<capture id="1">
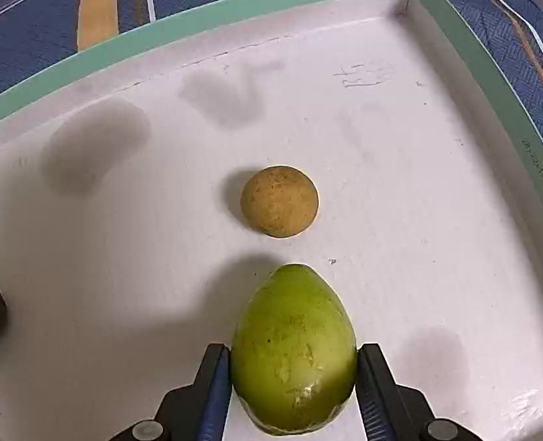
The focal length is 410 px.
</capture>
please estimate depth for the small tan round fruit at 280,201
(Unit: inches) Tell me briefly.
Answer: Roughly 5.3 inches from the viewpoint.
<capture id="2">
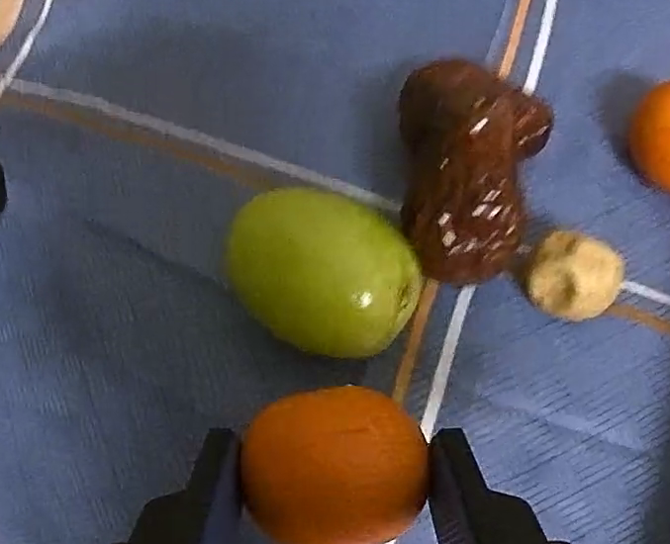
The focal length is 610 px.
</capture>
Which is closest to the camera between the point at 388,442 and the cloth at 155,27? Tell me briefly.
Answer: It looks like the point at 388,442 is nearer.
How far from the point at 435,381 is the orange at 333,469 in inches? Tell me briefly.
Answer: Approximately 2.4 inches.
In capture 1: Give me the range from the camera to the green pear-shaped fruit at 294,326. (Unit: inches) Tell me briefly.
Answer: Around 4.1 inches.
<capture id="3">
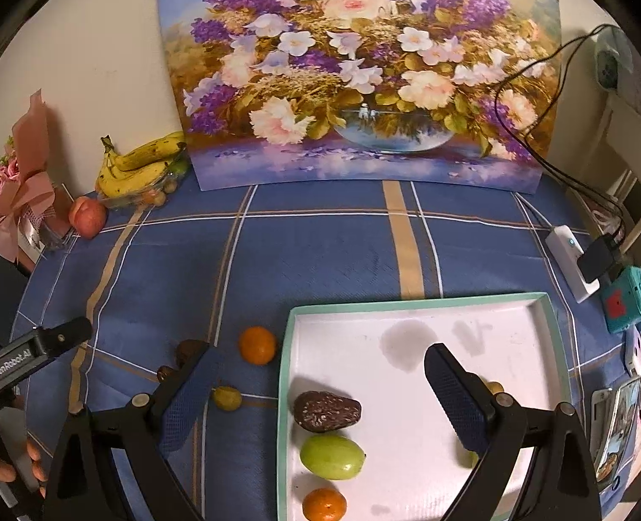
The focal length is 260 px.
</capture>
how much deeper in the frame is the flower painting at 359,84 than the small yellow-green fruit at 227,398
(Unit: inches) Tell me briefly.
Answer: Estimated 3.0 inches.
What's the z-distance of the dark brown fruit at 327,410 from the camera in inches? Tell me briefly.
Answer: Its depth is about 7.0 inches.
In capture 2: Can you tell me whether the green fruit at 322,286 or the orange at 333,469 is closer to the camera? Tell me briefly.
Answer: It's the orange.
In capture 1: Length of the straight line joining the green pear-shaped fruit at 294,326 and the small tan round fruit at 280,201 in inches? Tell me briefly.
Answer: 1.8 inches or so.
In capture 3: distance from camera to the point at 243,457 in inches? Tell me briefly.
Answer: Approximately 7.0 inches.
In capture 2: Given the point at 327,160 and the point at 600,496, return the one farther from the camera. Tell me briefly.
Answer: It's the point at 327,160.
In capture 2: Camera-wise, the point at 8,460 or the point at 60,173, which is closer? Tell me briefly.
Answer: That would be the point at 8,460.
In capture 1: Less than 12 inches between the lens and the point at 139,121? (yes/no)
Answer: Yes
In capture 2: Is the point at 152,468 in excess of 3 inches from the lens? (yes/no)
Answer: Yes
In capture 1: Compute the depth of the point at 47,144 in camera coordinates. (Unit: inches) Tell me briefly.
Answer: 7.1 inches or so.
